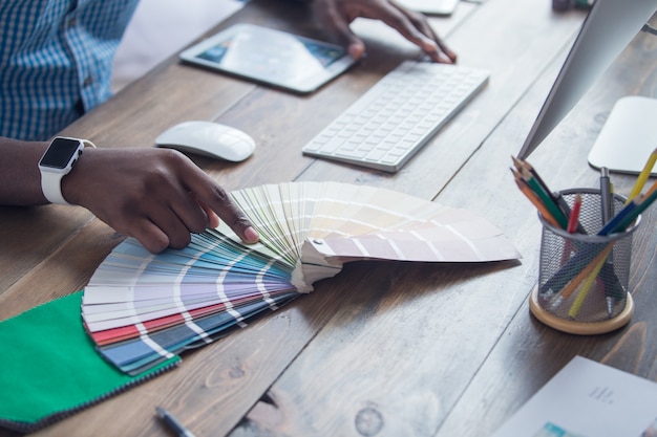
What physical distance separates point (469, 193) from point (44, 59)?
3.01 feet

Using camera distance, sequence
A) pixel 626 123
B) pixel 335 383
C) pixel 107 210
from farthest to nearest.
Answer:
pixel 626 123 > pixel 107 210 > pixel 335 383

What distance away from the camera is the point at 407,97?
1.35m

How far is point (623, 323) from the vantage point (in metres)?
0.86

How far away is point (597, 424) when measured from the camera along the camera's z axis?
0.74 metres

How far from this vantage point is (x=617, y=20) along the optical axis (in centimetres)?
92

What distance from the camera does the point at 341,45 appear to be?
1536 mm

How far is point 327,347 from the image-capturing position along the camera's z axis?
85cm

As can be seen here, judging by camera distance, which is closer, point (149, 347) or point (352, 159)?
point (149, 347)

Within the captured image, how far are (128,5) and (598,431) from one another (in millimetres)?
1377

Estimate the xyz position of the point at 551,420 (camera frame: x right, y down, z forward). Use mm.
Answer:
(209, 190, 750)

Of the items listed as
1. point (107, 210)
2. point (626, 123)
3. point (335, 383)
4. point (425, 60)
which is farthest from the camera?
point (425, 60)

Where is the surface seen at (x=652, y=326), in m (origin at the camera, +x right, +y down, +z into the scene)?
(0.35, 0.12, 0.86)

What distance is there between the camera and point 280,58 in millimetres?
1494

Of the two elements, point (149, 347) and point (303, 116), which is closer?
point (149, 347)

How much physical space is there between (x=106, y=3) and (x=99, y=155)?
707 millimetres

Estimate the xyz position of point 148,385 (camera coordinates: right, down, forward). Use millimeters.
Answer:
(-183, 170, 814)

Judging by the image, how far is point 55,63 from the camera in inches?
62.0

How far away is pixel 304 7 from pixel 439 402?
112 cm

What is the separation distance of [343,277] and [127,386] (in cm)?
29

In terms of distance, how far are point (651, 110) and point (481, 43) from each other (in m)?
0.39

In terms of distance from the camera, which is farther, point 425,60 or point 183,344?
point 425,60

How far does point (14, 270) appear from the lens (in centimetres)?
100
